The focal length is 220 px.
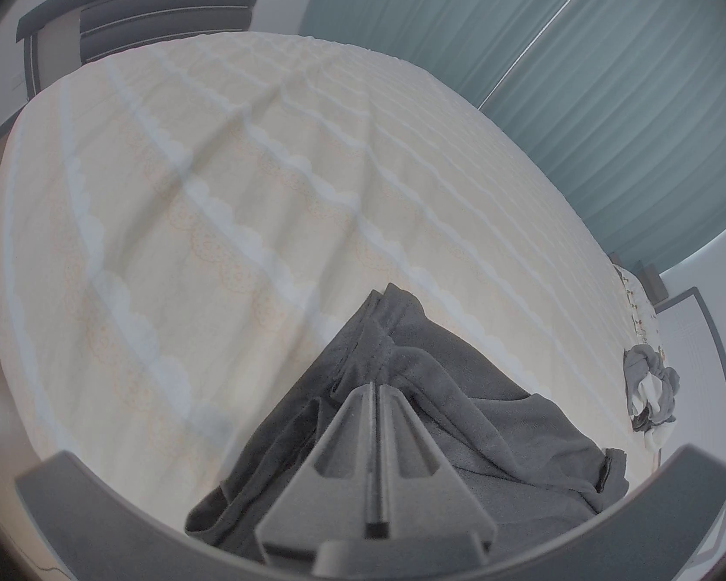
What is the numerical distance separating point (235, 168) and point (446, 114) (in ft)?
1.746

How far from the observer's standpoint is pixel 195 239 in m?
0.104

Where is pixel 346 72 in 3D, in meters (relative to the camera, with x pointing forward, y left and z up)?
(0.301, 0.036, 0.396)

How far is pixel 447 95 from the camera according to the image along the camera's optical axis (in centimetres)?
61.0

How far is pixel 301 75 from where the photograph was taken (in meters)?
0.226

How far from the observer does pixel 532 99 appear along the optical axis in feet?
2.574

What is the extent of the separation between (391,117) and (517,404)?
0.372 m

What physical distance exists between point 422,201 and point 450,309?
0.110m

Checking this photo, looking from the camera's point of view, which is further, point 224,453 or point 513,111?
point 513,111

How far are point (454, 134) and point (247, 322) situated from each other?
0.488 meters

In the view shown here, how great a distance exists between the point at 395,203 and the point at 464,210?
0.336 feet

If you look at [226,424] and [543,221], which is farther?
[543,221]

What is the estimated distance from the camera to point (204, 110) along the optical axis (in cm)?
13.7

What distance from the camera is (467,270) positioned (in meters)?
0.188

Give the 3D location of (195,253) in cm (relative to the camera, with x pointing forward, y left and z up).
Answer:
(10.1, 8.8, 1.8)

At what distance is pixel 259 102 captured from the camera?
6.60 inches

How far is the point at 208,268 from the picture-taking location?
10.2cm

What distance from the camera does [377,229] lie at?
0.164 meters

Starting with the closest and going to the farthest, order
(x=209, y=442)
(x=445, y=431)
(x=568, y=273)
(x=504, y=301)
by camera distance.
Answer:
(x=209, y=442) < (x=445, y=431) < (x=504, y=301) < (x=568, y=273)

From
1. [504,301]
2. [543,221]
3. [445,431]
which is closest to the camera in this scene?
[445,431]

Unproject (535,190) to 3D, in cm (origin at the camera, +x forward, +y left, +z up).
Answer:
(48.2, -47.6, 27.3)

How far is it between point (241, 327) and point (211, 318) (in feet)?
0.049

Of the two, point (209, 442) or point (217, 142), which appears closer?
point (209, 442)
